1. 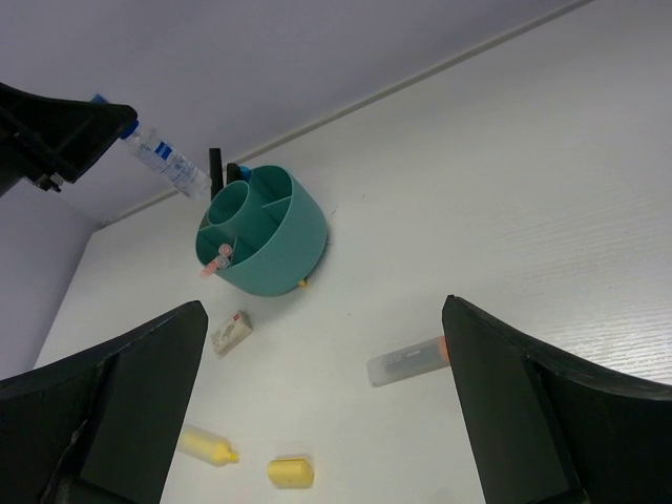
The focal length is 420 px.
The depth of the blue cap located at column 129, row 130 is 37 cm.
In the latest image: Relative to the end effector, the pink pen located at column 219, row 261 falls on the left.
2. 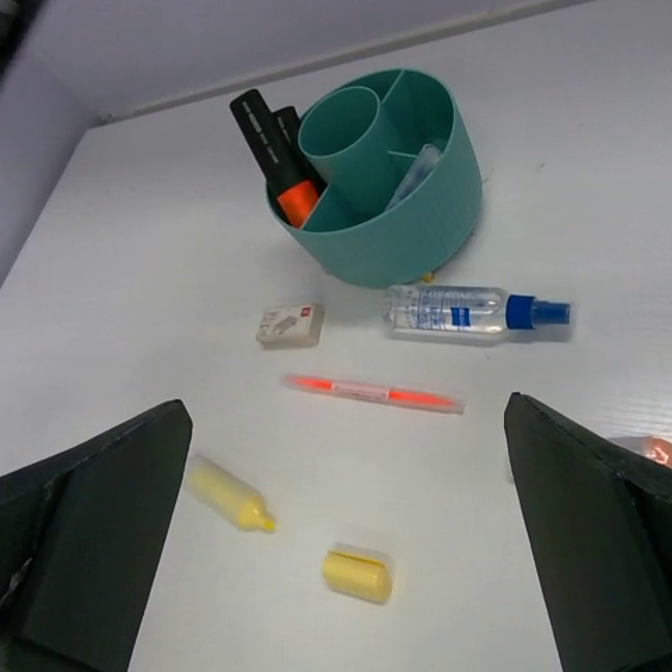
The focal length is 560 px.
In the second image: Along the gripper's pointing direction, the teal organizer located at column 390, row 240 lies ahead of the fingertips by 20 cm.
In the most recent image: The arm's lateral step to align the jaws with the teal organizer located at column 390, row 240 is 2 cm to the right.
